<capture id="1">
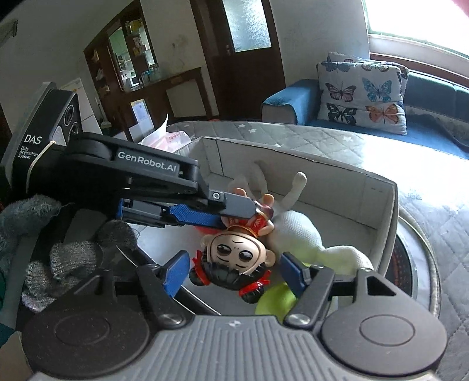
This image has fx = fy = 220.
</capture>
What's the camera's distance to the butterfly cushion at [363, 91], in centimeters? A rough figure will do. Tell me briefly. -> 107 cm from the camera.
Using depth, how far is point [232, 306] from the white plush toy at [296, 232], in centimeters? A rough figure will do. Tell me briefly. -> 9 cm or so.
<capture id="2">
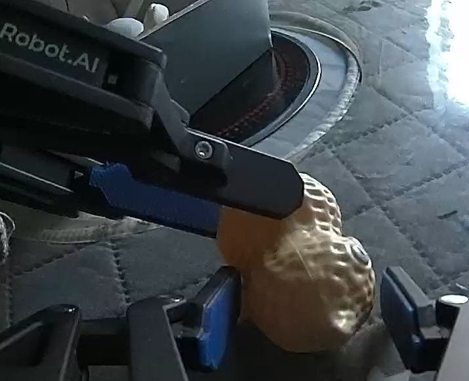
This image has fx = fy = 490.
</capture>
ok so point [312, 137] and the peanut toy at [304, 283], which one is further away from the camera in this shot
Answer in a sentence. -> Point [312, 137], it's more distant.
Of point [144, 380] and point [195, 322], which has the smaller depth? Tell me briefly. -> Point [144, 380], it seems.
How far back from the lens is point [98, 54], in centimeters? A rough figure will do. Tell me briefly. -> Looks like 10 cm.
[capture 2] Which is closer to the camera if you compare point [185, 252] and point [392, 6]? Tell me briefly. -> Point [185, 252], by the look of it.
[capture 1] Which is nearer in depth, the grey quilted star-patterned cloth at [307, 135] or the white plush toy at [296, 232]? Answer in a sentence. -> I'd say the white plush toy.
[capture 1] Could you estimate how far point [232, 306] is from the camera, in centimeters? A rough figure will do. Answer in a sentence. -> That's 19 cm.
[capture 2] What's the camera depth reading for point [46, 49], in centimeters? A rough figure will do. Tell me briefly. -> About 9 cm from the camera.
